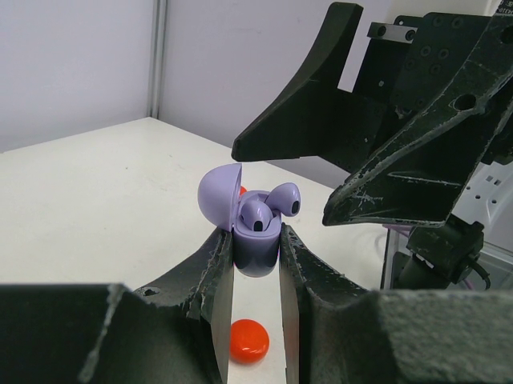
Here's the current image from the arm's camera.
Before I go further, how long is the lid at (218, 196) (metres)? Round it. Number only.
0.03
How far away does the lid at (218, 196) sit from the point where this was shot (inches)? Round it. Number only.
5
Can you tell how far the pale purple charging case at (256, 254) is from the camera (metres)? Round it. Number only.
0.13
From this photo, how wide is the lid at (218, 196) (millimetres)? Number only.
17
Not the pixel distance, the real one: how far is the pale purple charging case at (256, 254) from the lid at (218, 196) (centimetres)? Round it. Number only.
3
